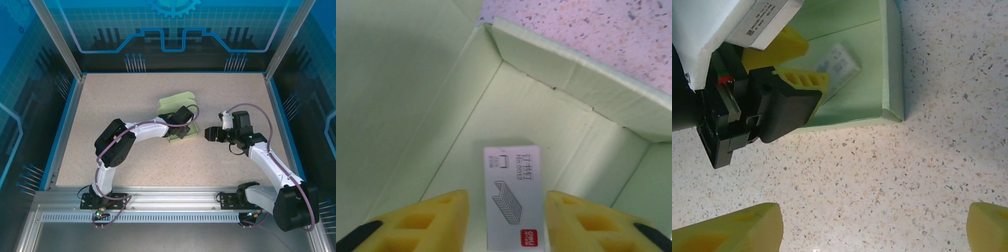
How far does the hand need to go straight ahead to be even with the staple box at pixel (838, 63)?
0.185 m
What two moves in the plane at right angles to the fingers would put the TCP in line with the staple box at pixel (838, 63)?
0.032 m to the left and 0.001 m up
